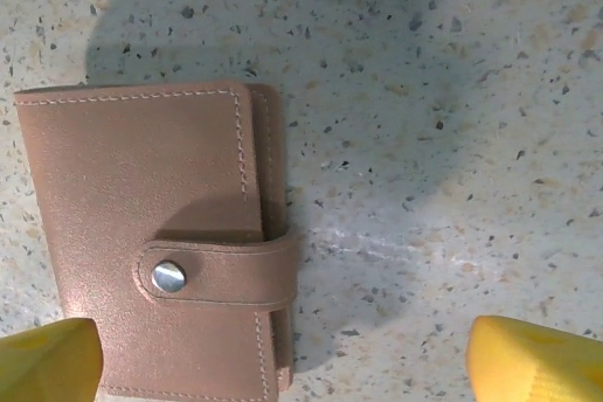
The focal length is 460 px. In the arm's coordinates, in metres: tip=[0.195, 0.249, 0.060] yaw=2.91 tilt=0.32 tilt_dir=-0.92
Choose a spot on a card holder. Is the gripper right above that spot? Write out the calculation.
Card holder: at (159, 179)
Going straight down, the gripper lands at: (322, 242)
Offset right in the picture ≈ -0.042 m
Offset up in the picture ≈ 0.024 m
Picture right, in the arm's axes = (cos(yaw), sin(yaw)) = (cos(2.91), sin(2.91)) = (-0.973, 0.230)
Picture up, in the arm's axes = (-sin(yaw), cos(yaw)) = (-0.230, -0.973)
Move = offset right · picture right + offset up · picture up = -0.042 · (-0.973, 0.230) + 0.024 · (-0.230, -0.973) = (0.035, -0.033) m
New position = tip + move = (0.195, 0.249) + (0.035, -0.033) = (0.230, 0.216) m
Length of the move = √(0.035² + (-0.033)²) = 0.048 m
Lined up (within 0.02 m)? 0.048 ≥ 0.02, so no
